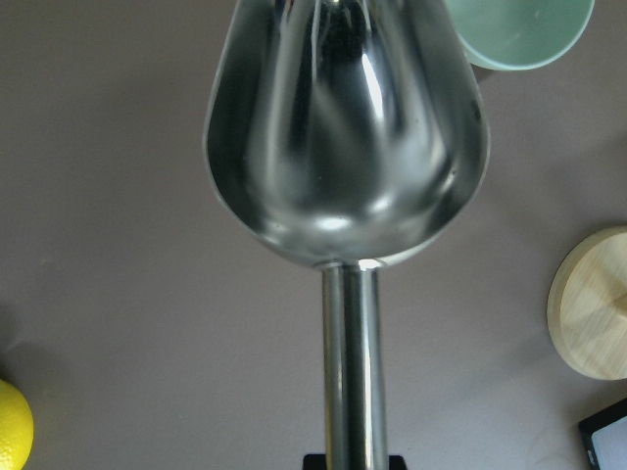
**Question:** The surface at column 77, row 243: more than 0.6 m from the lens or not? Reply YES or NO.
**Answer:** NO

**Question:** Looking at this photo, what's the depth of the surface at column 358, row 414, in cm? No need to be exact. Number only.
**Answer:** 10

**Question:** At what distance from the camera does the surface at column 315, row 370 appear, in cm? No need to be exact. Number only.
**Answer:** 40

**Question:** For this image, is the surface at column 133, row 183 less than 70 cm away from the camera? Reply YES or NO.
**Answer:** YES

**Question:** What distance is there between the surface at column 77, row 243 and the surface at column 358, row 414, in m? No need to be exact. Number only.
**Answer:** 0.32

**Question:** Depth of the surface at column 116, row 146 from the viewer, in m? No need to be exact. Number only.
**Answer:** 0.35

